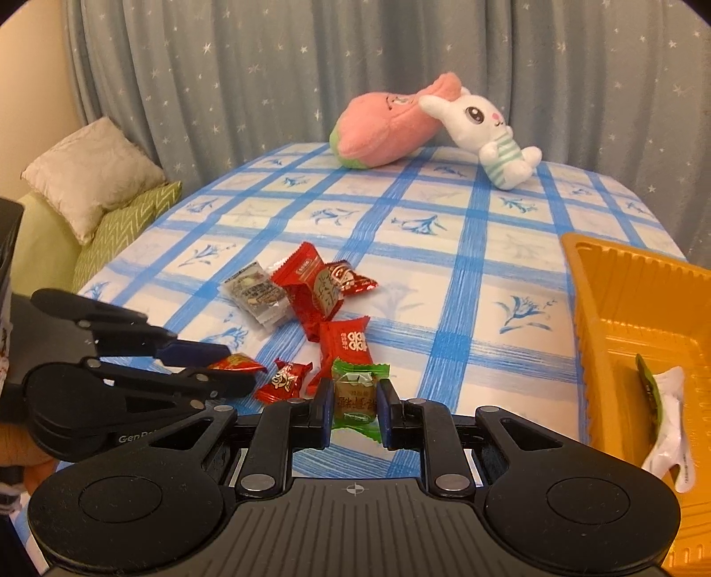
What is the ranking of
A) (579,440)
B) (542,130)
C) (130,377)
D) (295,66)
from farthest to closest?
(295,66), (542,130), (579,440), (130,377)

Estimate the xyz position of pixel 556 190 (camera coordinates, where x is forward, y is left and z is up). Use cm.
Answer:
(45.0, -33.1, 19.3)

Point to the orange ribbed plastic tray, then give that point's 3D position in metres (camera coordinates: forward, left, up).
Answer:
[640, 311], at (0.217, -0.258, -0.003)

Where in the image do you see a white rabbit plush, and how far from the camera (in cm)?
[485, 129], 39.3 cm

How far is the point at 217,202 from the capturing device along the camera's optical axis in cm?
49.0

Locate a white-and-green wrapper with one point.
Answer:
[667,413]

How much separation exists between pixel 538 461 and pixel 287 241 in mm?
352

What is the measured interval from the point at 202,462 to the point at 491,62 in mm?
754

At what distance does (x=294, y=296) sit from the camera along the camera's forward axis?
24.6 centimetres

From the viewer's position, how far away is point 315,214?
414mm

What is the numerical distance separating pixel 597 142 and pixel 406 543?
2.748ft

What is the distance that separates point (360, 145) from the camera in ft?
1.491

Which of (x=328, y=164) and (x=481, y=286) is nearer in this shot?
(x=481, y=286)

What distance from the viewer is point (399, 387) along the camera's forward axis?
21.8cm

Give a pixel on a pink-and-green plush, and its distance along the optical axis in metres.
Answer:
(382, 129), 0.454 metres

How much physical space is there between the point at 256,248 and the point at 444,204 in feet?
0.802

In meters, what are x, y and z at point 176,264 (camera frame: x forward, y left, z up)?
(0.367, 0.219, 0.054)

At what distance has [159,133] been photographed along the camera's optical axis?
903 mm

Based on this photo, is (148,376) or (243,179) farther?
(243,179)

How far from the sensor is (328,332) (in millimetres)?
230

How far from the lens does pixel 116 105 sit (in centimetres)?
85.8
